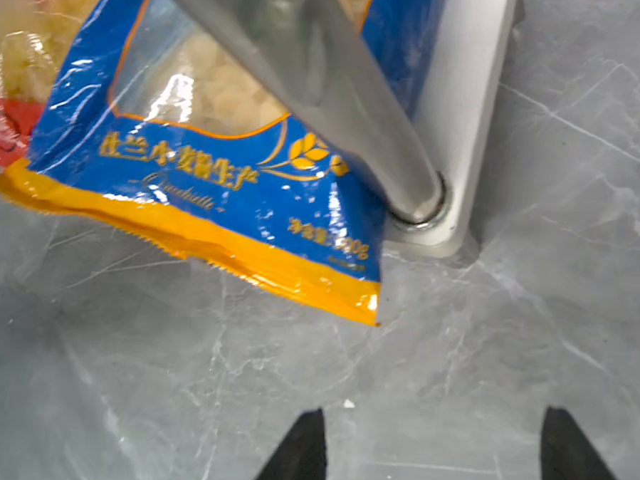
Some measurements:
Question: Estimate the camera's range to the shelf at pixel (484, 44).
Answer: 21.6 cm

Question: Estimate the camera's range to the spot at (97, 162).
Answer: 22.8 cm

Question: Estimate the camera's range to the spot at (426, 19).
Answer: 21.4 cm

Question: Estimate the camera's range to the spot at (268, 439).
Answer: 28.8 cm

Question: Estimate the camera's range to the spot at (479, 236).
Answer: 25.6 cm

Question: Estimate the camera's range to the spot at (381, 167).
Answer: 17.3 cm

